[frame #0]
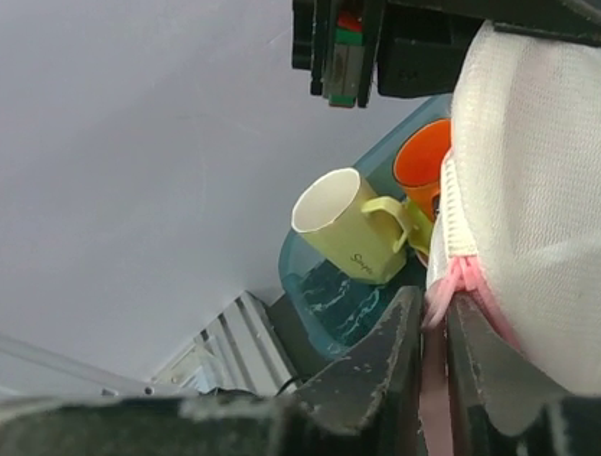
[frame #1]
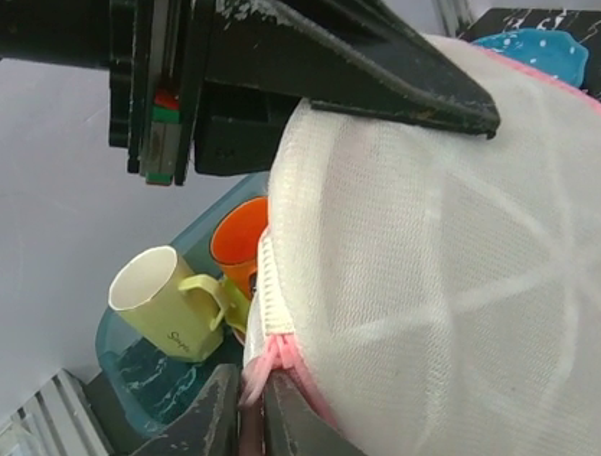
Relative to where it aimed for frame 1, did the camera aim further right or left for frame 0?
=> left
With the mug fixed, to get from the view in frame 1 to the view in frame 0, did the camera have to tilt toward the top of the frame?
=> no
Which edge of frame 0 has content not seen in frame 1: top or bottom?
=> bottom
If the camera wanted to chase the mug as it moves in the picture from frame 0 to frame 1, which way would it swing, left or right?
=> left
